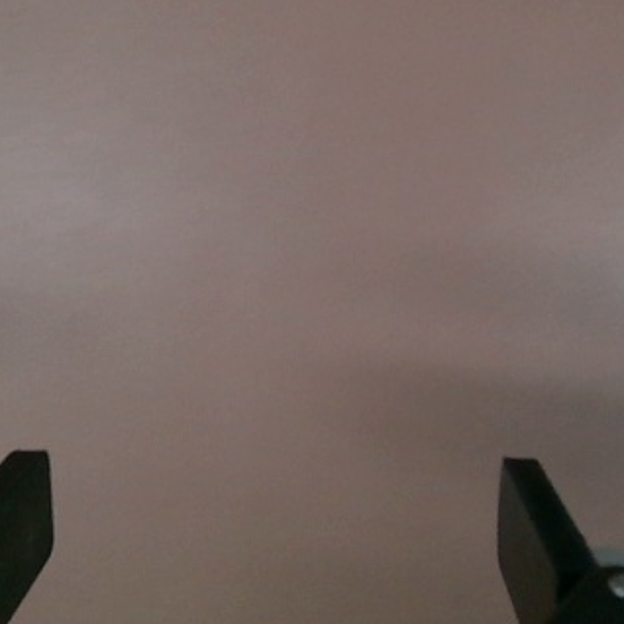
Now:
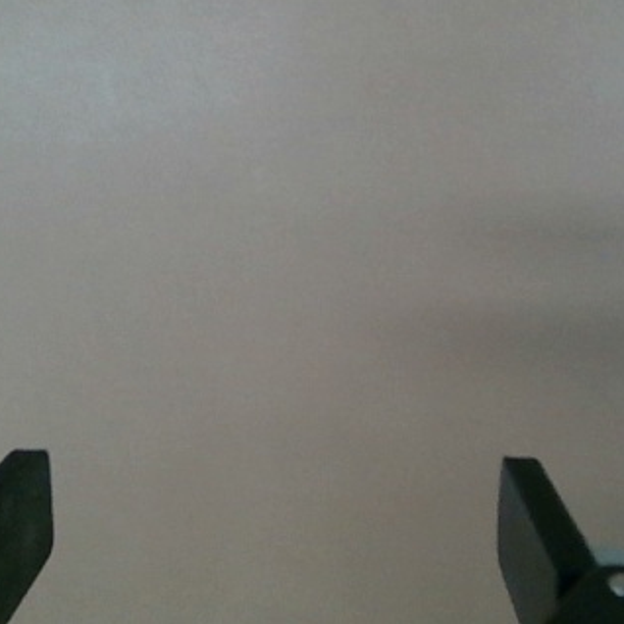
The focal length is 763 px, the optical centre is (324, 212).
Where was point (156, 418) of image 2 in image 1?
out of view
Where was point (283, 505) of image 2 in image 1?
out of view
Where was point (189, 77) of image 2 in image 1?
out of view
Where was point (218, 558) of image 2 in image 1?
out of view
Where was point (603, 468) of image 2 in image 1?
out of view
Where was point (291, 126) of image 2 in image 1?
hidden
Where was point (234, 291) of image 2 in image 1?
out of view
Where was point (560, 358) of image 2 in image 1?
out of view
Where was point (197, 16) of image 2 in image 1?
out of view
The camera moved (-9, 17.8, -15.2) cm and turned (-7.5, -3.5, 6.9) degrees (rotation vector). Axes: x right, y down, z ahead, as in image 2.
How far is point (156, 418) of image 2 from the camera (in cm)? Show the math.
In image 1: out of view, so can't triangulate
Estimated depth: about 62.8 cm
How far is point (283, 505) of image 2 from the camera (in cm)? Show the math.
In image 1: out of view, so can't triangulate
Estimated depth: about 63.0 cm
